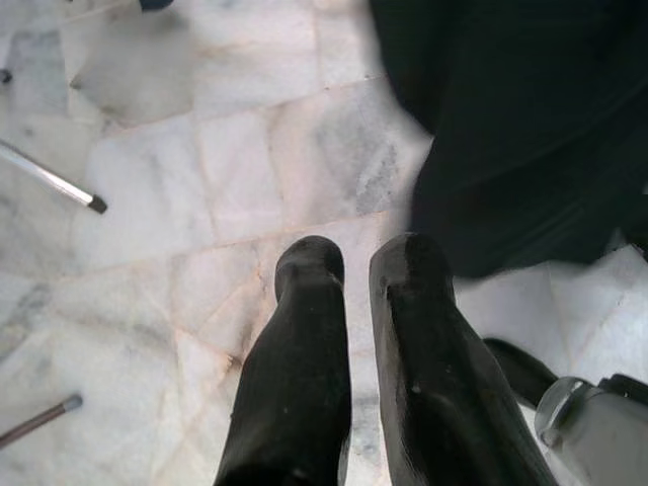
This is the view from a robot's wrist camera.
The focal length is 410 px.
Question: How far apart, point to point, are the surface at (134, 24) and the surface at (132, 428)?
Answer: I get 0.856 metres.

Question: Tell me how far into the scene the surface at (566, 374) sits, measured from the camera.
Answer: About 0.591 metres from the camera.

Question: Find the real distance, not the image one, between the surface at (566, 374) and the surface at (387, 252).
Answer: Roughly 0.625 metres.

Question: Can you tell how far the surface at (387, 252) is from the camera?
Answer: Around 0.101 metres.

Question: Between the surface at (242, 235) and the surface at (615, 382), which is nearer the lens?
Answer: It looks like the surface at (615, 382) is nearer.

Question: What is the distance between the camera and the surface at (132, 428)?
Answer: Estimated at 0.799 metres.

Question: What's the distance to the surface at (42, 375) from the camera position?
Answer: Approximately 0.870 metres.

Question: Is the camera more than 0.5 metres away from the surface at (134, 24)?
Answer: yes

